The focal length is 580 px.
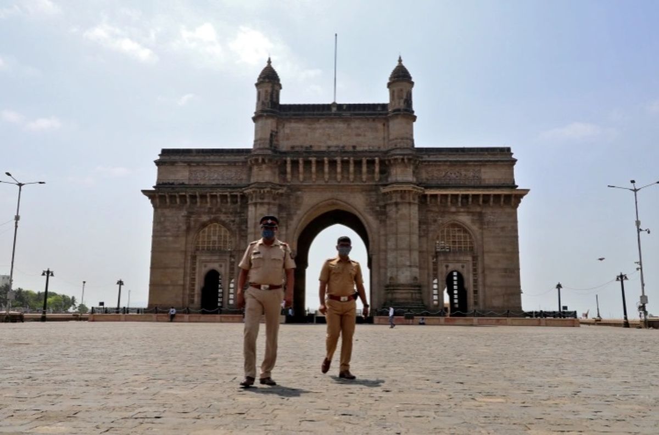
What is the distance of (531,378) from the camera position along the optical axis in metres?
7.81

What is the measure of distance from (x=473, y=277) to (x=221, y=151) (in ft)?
61.6

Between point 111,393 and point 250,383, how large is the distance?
152 centimetres

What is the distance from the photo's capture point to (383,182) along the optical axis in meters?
37.2

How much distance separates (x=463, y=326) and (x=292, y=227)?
1271 cm

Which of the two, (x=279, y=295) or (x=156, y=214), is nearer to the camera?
(x=279, y=295)

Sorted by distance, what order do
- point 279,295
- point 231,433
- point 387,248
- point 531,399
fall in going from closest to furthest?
point 231,433 → point 531,399 → point 279,295 → point 387,248

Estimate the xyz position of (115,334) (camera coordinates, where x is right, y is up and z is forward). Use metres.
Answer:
(-6.73, -3.67, 18.16)

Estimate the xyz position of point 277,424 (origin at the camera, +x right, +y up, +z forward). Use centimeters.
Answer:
(-42, -168, 469)

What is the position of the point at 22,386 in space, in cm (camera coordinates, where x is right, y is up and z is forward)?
(-343, -189, 646)

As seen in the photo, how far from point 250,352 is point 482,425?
324 cm

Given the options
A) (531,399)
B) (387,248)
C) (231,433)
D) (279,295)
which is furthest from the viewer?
(387,248)

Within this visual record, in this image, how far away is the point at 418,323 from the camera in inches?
1273

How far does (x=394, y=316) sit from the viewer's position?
33656 mm

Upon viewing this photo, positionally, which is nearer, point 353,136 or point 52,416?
point 52,416

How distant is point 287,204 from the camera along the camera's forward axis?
3769 centimetres

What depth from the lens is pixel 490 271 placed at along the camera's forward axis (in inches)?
1447

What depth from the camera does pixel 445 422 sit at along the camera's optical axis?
4.89 meters

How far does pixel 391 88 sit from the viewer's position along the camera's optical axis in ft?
126

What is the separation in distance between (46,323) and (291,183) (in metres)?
16.4

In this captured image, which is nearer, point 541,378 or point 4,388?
point 4,388

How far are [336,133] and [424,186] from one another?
6.71m

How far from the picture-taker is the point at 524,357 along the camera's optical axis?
10984mm
